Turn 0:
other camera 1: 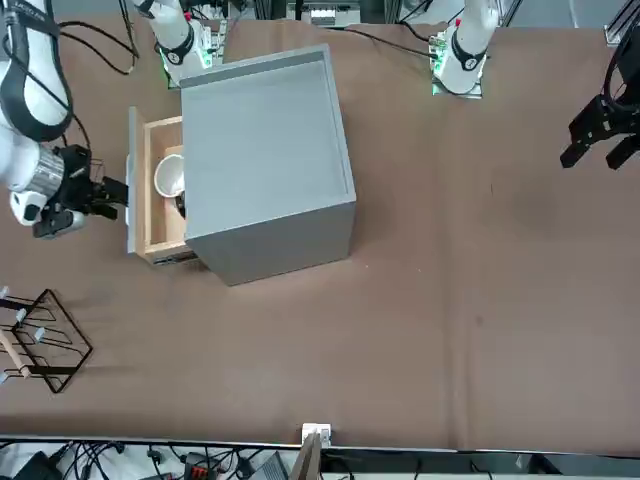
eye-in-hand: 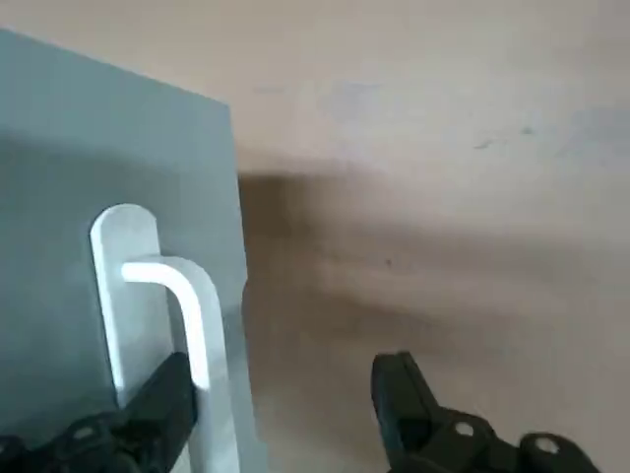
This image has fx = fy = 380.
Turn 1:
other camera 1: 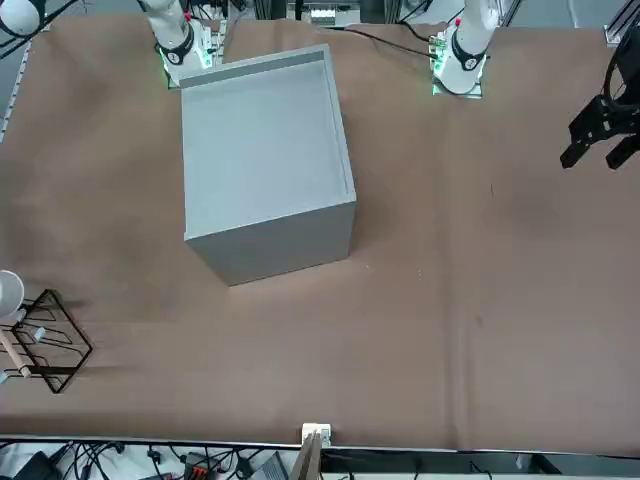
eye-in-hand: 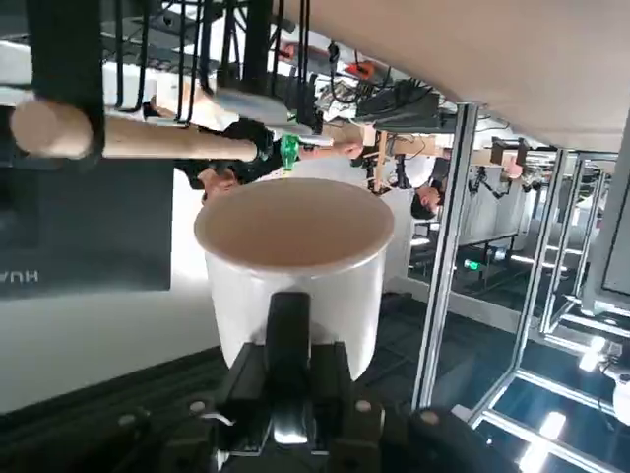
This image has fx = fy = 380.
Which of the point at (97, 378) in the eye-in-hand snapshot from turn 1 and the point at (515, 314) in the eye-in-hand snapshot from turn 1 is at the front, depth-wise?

That's the point at (97, 378) in the eye-in-hand snapshot from turn 1.

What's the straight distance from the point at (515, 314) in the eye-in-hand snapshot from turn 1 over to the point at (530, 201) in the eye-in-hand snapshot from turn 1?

Around 2.863 m.

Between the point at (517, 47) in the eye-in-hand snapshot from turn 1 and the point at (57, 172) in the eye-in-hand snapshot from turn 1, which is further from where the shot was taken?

The point at (57, 172) in the eye-in-hand snapshot from turn 1, by depth.

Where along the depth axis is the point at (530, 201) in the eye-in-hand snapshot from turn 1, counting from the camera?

7.819 m.

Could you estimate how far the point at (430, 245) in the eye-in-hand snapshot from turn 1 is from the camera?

Maybe 7.859 m.

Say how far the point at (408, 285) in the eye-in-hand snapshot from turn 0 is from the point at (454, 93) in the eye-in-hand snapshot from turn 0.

Looks like 0.176 m.

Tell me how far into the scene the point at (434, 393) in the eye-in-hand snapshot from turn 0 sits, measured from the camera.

Somewhere near 0.372 m.

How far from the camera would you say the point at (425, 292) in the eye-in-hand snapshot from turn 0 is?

The depth is 0.359 m.

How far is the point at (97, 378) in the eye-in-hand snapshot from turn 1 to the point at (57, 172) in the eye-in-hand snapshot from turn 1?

Around 3.894 m, point to point.

